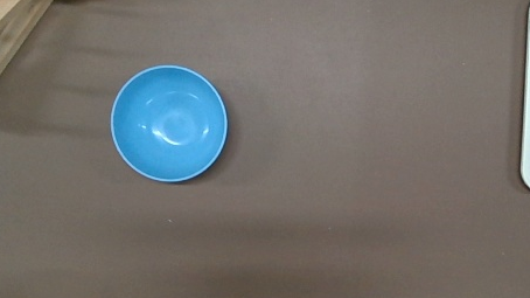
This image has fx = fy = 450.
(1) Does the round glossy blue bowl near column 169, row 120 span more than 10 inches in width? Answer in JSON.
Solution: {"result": false}
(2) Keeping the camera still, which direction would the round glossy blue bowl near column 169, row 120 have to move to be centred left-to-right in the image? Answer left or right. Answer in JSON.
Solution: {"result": "right"}
